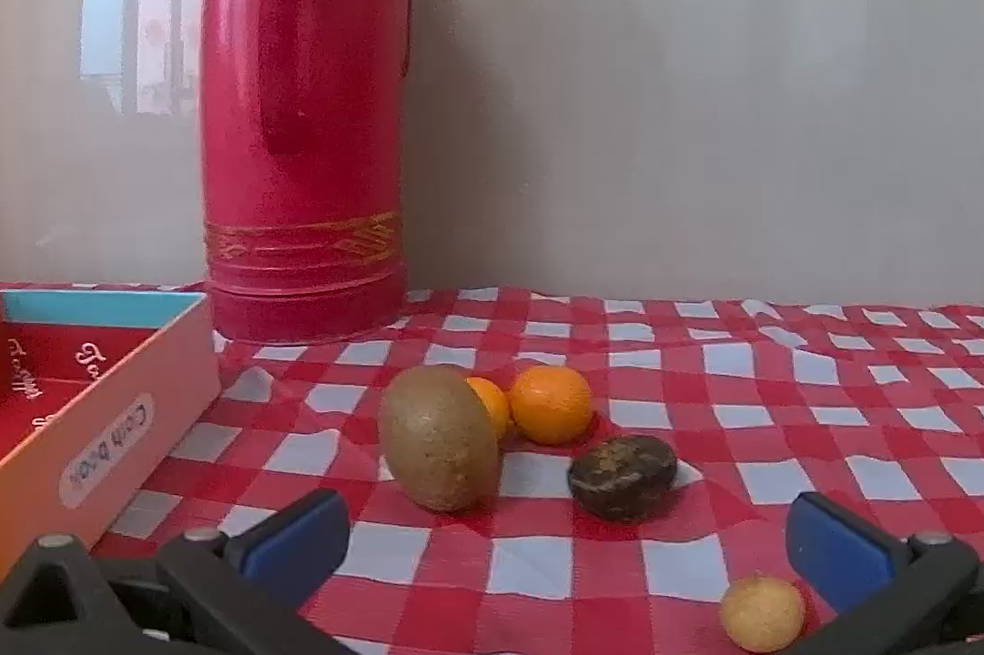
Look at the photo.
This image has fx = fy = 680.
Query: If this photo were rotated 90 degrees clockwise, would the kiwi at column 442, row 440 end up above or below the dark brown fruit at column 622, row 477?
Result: Above
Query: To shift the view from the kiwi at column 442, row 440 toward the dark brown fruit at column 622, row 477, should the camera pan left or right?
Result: Right
